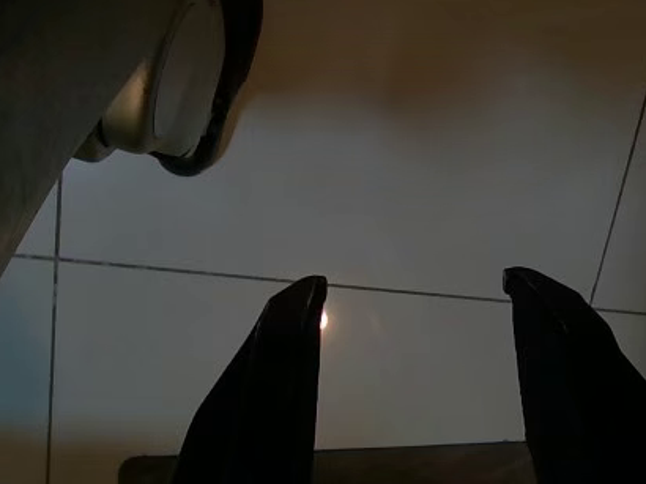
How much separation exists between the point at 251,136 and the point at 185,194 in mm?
82

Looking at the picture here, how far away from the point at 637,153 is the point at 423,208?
0.227m

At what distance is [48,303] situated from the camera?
2.050 ft

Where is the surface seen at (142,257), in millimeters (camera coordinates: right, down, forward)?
(-168, 14, 615)

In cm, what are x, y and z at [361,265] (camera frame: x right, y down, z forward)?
(4.0, 2.3, 63.4)

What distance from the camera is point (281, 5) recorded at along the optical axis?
53.6 centimetres

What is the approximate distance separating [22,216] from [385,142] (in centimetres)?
47.5

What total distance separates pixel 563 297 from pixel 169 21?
0.180 m

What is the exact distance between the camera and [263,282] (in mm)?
632

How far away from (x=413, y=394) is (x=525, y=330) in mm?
610

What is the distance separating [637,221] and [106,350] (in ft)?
1.818

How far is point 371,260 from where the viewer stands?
633 millimetres

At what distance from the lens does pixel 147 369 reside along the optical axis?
655 millimetres

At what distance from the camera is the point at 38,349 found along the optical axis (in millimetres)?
640

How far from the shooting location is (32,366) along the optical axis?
64.6cm

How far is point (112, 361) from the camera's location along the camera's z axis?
2.130 ft

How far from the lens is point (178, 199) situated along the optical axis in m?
0.597

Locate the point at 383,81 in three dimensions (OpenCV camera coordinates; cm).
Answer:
(5.6, -14.6, 56.9)
